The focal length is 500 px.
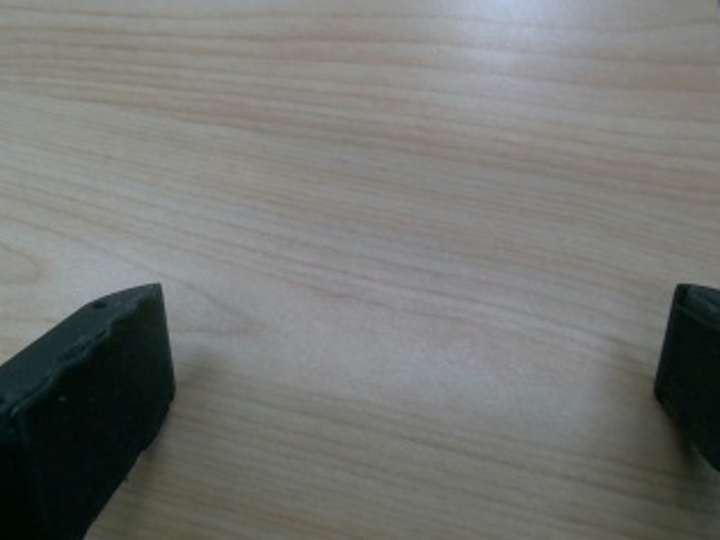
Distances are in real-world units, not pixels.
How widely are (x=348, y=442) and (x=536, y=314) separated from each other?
0.153 ft

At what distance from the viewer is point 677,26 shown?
0.140 m

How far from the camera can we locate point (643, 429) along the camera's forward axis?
0.093m

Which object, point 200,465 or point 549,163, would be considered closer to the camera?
point 200,465

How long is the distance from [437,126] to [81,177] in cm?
8.9

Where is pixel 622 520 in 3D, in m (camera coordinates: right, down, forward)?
(0.047, 0.045, 0.087)

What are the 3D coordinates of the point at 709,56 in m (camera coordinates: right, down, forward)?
(0.098, -0.060, 0.135)

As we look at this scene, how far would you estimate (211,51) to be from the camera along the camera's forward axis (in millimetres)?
140

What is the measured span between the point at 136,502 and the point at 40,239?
0.064 metres

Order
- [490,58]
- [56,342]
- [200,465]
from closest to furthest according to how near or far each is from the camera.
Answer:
[56,342] < [200,465] < [490,58]

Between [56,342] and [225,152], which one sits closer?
[56,342]

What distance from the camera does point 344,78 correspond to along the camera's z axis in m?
0.134

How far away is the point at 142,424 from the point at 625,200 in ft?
0.364

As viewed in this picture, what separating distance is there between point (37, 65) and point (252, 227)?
8.4 cm

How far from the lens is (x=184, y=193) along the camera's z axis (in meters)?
0.119

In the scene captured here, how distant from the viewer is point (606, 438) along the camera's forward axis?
3.65 inches

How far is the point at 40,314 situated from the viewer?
10.7 centimetres

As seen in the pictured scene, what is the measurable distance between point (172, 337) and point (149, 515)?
0.110 feet

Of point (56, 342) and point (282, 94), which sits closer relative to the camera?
point (56, 342)

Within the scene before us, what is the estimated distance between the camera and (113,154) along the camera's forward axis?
0.125 m

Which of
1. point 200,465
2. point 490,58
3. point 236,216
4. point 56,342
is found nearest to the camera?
point 56,342

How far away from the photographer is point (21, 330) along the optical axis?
4.14 inches

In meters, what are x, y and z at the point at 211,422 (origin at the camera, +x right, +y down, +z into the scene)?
(-0.029, 0.029, 0.096)
